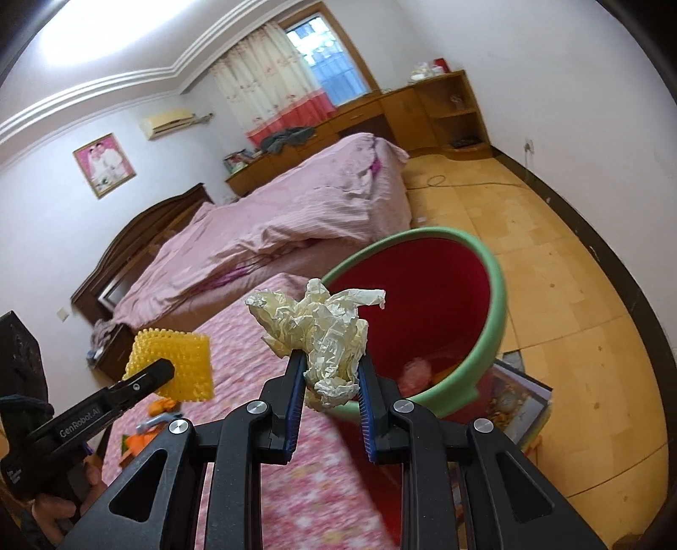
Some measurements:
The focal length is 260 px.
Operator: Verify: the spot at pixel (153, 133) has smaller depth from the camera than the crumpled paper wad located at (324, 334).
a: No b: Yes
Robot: a
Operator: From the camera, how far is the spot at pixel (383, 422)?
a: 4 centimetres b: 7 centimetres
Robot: b
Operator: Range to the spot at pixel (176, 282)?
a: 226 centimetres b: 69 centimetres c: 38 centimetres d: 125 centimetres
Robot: d
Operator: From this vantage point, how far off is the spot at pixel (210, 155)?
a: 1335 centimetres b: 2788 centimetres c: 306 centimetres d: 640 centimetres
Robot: c
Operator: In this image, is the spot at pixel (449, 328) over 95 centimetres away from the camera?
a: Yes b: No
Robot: b
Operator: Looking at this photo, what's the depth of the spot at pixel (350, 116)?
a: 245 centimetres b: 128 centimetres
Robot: a
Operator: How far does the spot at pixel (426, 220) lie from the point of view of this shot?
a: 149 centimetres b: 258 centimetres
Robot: a
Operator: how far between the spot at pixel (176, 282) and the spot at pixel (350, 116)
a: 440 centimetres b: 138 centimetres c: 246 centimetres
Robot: c
